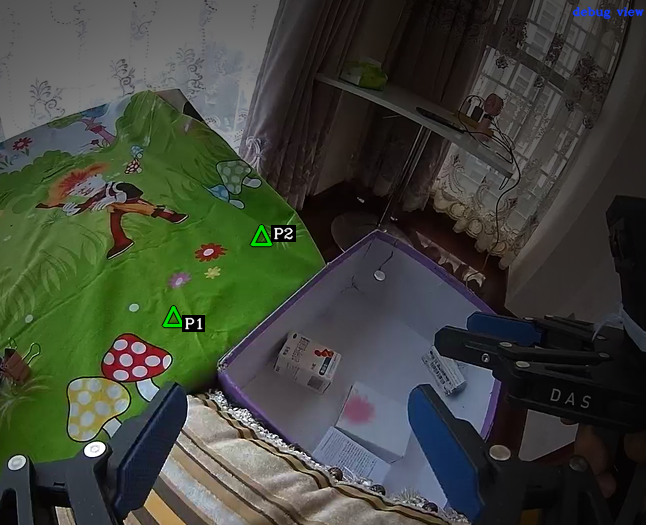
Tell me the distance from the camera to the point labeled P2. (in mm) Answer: 363 millimeters
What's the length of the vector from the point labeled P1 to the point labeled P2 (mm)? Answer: 144 millimeters
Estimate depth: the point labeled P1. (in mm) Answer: 263 millimeters
